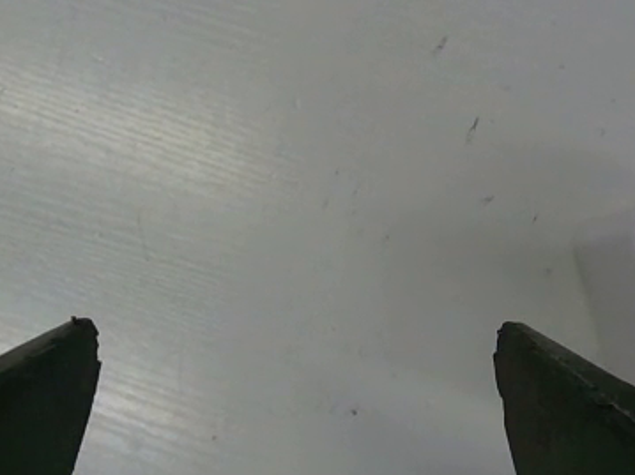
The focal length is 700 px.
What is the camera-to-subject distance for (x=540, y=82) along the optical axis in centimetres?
27.5

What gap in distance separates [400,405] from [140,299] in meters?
0.114

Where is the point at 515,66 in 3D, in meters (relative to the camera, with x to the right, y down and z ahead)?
(0.079, -0.068, 0.276)

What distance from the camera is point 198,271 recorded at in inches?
11.23

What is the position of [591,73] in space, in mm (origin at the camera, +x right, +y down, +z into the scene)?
(108, -65, 273)

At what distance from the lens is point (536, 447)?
0.120 m

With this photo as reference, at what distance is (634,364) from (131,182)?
0.204 m

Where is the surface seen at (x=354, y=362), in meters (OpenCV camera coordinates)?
(0.015, 0.050, 0.277)

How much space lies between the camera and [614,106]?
27.1 centimetres

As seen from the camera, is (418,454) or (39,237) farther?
(39,237)

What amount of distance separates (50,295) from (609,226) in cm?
22.0

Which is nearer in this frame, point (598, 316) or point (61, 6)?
point (598, 316)

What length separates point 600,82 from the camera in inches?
10.72

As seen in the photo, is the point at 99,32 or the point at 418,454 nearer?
the point at 418,454

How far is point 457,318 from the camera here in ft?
0.897

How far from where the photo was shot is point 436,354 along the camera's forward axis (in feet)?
0.897

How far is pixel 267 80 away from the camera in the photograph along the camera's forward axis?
0.286 metres

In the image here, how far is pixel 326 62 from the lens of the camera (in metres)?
0.284

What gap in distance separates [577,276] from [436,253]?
55 millimetres

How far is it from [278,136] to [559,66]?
4.53 inches

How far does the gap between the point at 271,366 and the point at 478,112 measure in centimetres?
13.1
